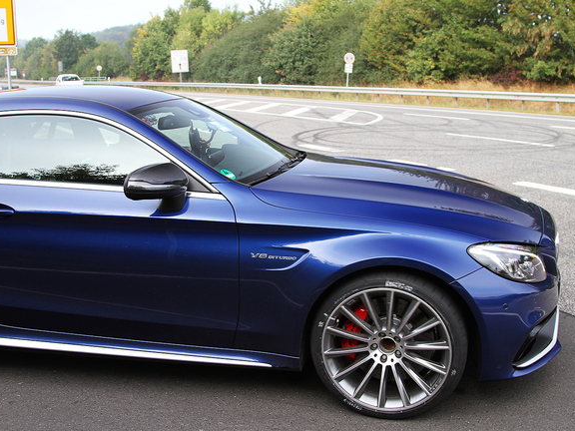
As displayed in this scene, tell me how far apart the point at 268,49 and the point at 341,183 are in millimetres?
52094

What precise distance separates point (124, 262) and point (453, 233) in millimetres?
1580

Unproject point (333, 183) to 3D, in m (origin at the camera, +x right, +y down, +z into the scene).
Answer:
(0.25, -0.18, 2.99)

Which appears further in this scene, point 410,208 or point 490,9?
point 490,9

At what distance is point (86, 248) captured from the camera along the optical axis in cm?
271

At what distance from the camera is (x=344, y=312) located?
256 cm

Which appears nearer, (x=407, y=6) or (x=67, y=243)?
(x=67, y=243)

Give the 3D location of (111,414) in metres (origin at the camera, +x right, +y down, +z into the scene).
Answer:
(-0.85, 0.97, 2.66)

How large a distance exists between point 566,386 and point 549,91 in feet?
90.0

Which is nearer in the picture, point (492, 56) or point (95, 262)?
point (95, 262)

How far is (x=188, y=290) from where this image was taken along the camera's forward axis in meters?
2.67

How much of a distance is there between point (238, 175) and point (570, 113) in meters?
19.3

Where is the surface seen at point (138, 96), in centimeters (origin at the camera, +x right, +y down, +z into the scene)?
(-89, -71, 325)

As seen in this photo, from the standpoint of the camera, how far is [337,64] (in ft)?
141

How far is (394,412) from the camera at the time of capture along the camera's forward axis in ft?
8.41

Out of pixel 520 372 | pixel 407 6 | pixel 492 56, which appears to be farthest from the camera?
pixel 407 6

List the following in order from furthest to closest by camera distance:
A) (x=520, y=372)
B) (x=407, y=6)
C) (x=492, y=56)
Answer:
(x=407, y=6) > (x=492, y=56) > (x=520, y=372)

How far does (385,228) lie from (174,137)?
1236 millimetres

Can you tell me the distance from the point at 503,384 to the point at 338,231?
129 cm

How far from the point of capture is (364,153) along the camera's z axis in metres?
10.1

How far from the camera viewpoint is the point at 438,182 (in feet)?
10.8

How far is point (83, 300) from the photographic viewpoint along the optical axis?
9.09ft

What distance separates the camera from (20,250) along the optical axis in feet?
9.05
